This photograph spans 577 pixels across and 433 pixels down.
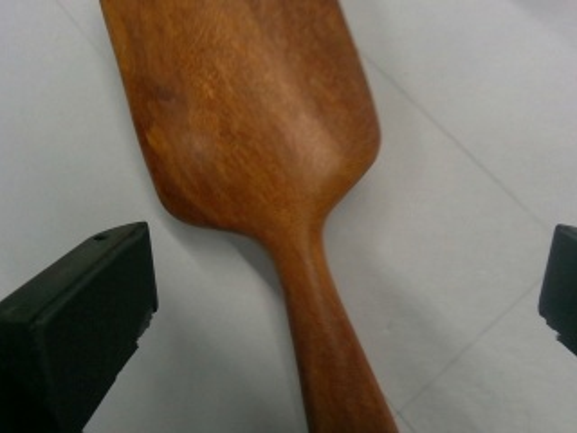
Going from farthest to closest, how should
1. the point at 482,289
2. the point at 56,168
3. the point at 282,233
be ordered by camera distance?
the point at 56,168 → the point at 482,289 → the point at 282,233

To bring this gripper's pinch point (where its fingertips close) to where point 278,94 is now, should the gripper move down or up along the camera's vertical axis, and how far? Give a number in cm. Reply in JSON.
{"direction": "up", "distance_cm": 4.6}

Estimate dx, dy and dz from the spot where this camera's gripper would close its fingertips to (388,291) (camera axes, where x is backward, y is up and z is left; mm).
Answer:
(-40, -23, -24)

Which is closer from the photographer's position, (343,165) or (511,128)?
(343,165)

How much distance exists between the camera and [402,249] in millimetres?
155

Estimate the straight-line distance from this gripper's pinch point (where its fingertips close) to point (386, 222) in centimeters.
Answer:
5.3

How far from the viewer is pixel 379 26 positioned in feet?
0.59

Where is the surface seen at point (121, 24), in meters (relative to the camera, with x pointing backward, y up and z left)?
(-0.134, 0.065, 0.056)

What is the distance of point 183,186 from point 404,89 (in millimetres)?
107

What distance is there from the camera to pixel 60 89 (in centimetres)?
18.7

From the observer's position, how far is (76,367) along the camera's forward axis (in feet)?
0.21

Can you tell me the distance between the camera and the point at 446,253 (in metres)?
0.15

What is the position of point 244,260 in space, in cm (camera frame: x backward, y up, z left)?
(-16.0, -1.8, 1.8)

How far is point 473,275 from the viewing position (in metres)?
0.15

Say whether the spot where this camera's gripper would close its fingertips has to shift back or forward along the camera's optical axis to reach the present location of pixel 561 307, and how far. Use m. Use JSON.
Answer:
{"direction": "back", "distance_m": 0.030}

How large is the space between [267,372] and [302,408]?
0.02 meters

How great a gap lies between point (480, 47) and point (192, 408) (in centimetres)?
19.5

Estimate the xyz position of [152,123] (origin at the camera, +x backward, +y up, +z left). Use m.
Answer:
(-0.132, 0.031, 0.045)

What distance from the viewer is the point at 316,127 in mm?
127

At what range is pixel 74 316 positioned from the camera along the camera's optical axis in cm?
6.5

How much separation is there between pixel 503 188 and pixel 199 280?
0.428 ft

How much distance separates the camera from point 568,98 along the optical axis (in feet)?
0.54

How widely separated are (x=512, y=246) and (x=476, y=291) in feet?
0.08

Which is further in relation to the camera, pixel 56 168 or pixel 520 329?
pixel 56 168

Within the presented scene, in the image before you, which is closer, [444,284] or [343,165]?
[343,165]

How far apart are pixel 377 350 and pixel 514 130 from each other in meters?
0.11

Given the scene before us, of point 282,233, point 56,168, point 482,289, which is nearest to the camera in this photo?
point 282,233
